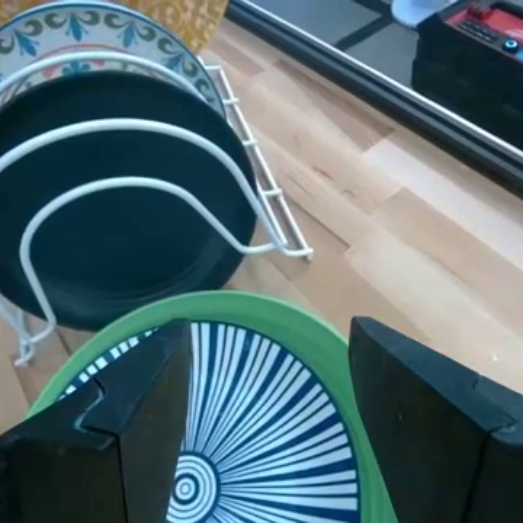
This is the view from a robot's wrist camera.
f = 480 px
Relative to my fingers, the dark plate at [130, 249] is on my left.
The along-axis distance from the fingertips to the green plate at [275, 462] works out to 129mm.
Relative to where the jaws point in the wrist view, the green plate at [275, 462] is 161mm down.
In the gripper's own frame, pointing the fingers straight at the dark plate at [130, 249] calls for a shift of 90mm left and 56mm down.
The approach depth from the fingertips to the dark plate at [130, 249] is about 219mm.
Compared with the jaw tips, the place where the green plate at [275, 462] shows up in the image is lower.
